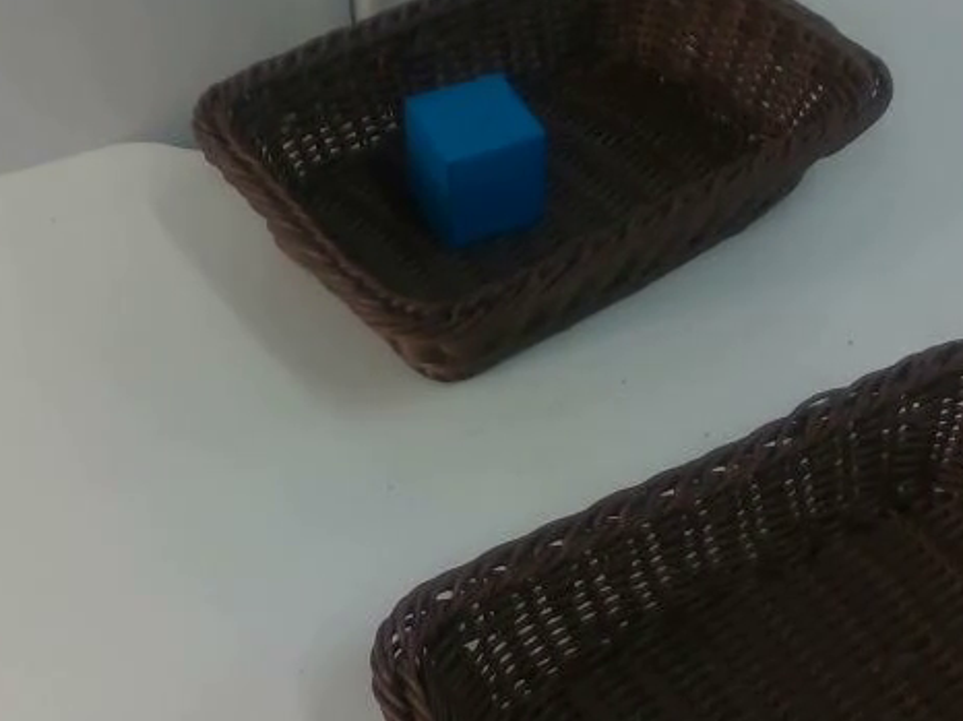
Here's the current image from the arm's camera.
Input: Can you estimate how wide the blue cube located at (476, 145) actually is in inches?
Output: 2.7
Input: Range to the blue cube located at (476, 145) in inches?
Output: 22.1
